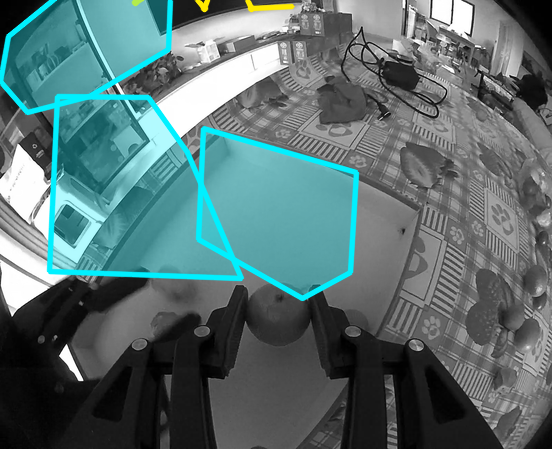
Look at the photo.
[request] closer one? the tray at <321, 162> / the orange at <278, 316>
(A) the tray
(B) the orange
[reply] B
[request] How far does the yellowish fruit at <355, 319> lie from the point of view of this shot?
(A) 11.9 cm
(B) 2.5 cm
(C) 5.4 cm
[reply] A
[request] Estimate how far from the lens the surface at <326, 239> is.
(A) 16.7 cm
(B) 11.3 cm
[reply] A
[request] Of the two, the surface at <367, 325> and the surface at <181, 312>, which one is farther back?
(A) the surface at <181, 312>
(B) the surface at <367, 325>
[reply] A
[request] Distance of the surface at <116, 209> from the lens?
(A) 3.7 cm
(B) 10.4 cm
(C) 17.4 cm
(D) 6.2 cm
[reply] C
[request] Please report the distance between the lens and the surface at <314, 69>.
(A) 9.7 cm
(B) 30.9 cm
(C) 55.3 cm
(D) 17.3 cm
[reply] B
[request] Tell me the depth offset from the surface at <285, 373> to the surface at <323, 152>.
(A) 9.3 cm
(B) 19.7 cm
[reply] A
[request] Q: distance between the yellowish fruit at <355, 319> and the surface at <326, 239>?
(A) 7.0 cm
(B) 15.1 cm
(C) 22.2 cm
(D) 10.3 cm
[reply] A
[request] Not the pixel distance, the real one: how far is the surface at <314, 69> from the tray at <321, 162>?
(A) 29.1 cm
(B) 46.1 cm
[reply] A
